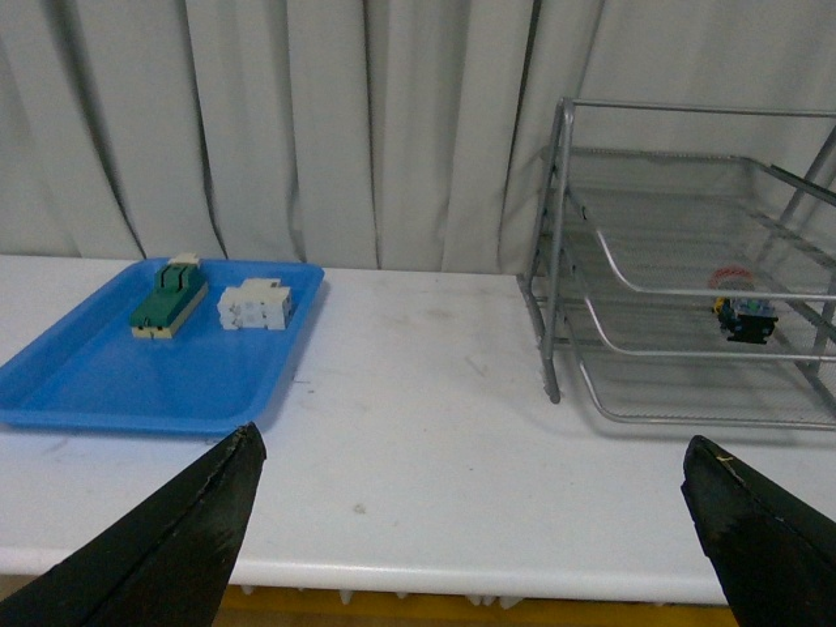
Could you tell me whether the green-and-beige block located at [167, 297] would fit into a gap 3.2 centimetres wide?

Nope.

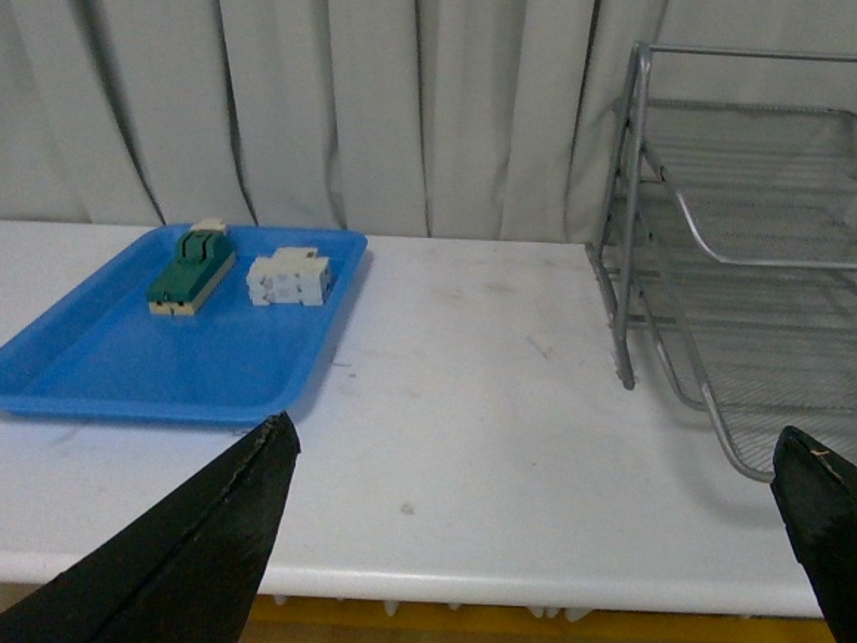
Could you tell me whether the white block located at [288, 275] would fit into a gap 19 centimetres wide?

Yep.

